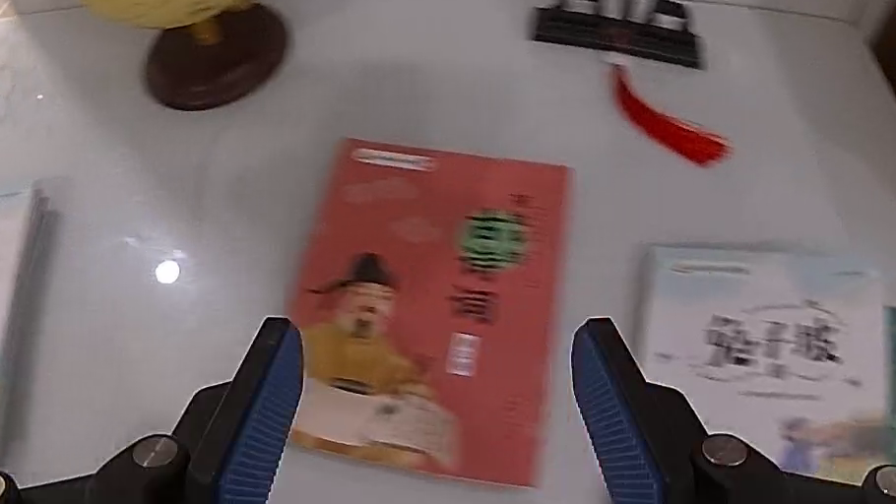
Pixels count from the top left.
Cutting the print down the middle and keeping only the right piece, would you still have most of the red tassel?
yes
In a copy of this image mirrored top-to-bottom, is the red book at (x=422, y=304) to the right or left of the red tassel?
left
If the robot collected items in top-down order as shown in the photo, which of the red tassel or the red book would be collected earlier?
the red tassel
